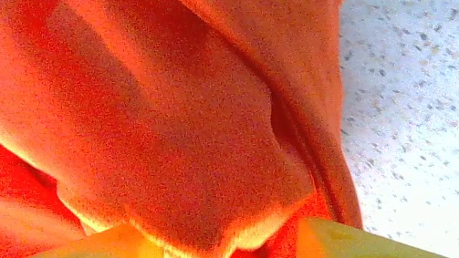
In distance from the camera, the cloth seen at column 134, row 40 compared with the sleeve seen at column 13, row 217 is closer.
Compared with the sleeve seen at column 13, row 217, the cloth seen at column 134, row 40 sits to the right in the photo.
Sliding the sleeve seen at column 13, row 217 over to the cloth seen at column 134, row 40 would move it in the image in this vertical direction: up.
